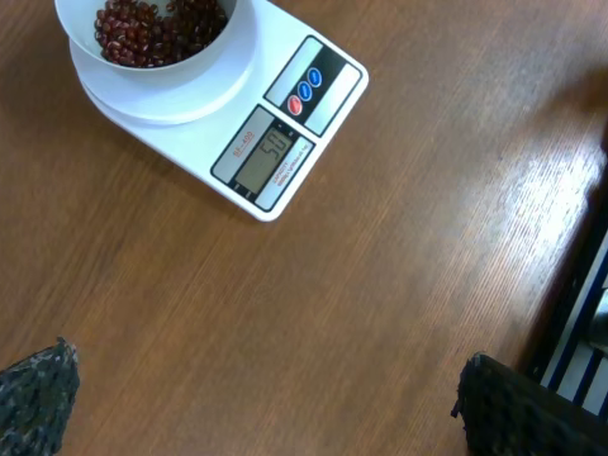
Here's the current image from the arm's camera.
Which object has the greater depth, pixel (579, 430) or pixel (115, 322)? pixel (115, 322)
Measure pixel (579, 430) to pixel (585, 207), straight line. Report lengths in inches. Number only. 13.8
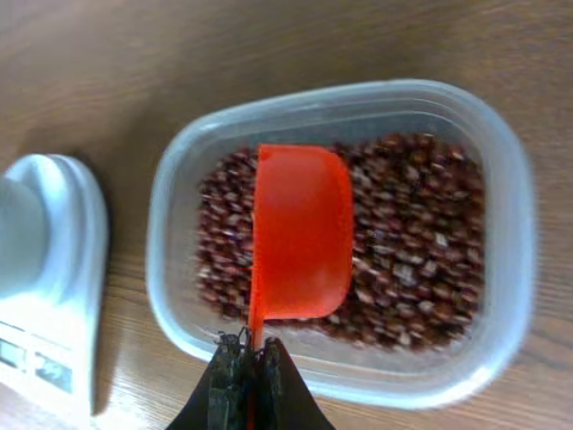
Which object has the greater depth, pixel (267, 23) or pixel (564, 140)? pixel (267, 23)
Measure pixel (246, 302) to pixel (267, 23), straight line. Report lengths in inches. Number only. 7.6
